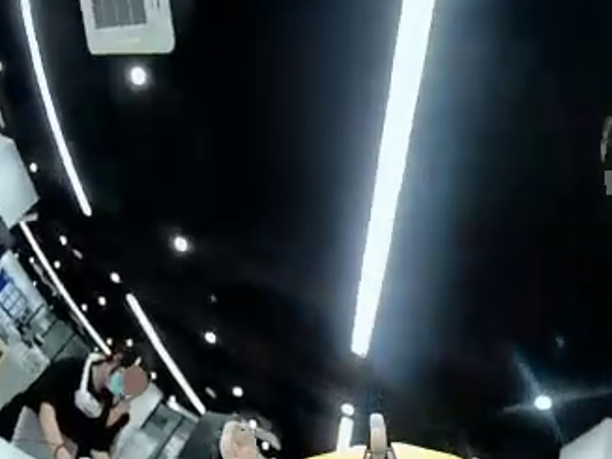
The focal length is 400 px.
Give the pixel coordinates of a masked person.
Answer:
(88, 405)

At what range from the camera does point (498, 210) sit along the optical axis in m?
1.961

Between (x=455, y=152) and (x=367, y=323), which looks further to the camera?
(x=367, y=323)

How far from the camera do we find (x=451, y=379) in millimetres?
2984

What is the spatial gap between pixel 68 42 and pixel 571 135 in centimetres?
375.9

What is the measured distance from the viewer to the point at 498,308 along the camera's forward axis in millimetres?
2331

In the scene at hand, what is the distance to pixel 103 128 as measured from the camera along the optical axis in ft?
10.449

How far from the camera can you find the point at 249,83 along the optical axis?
2181mm

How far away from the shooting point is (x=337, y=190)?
2348 millimetres

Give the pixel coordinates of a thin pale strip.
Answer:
[377, 441]

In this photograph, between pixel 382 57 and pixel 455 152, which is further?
pixel 455 152

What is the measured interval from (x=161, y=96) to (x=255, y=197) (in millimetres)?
1013

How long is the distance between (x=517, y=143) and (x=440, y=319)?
1.430 m

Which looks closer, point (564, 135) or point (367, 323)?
point (564, 135)

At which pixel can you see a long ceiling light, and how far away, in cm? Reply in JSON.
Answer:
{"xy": [410, 83], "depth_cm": 143.6}

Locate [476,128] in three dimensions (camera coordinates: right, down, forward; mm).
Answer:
(812, -509, 1770)

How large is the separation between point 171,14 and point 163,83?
80.9 cm

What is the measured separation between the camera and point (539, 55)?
1.400 m

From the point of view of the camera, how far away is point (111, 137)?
3209 millimetres

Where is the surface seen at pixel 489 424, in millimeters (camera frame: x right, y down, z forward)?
(1674, 1824, 3105)
